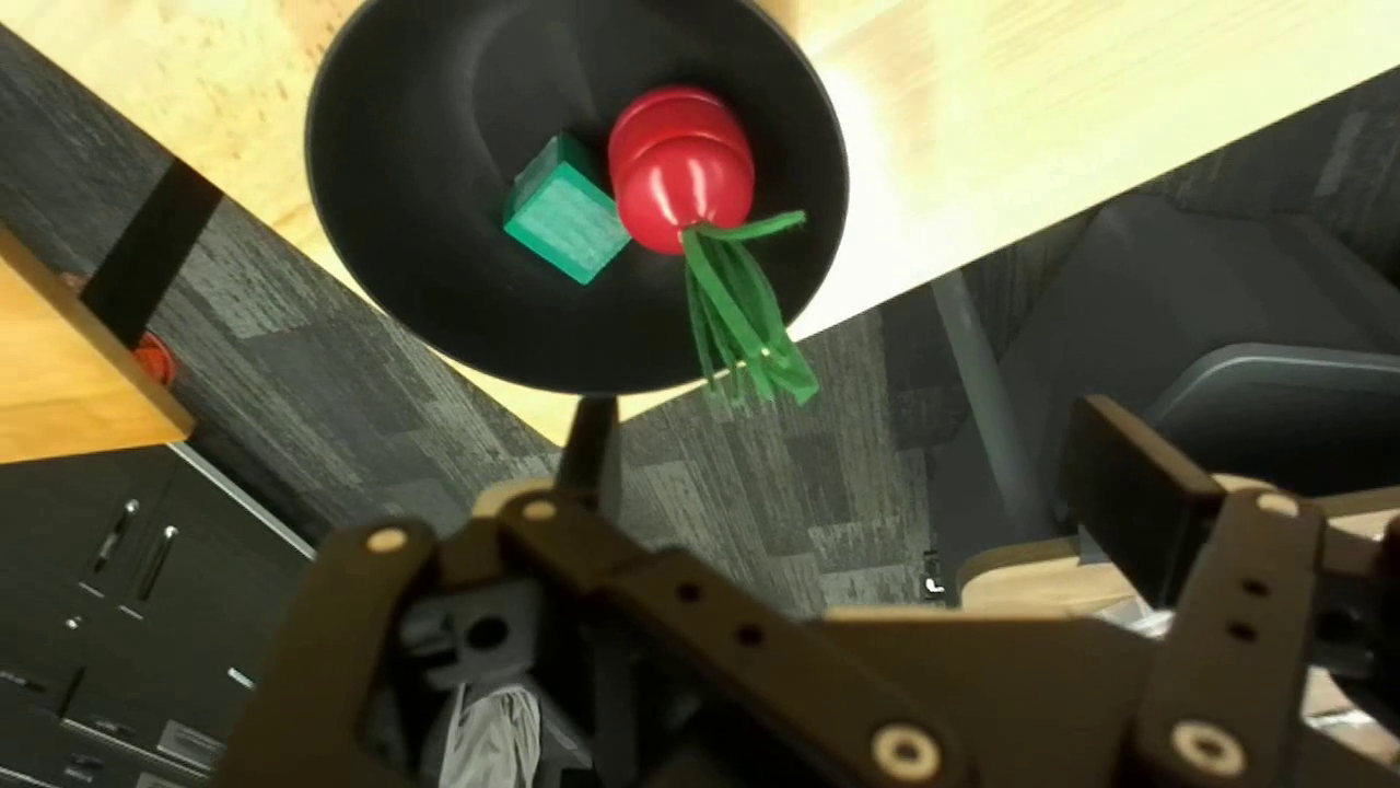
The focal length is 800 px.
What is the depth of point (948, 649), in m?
0.088
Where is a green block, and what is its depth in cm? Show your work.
Location: (561, 211)
Edges: (524, 170), (616, 253)
Apparent size = √((616 - 524)² + (253 - 170)²) = 124 px
Real size ≈ 4.7 cm
Depth = focal length · real size / apparent size = 800 · 4.7 / 124 = 30.3 cm
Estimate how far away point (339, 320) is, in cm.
147.7
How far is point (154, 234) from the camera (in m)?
0.902
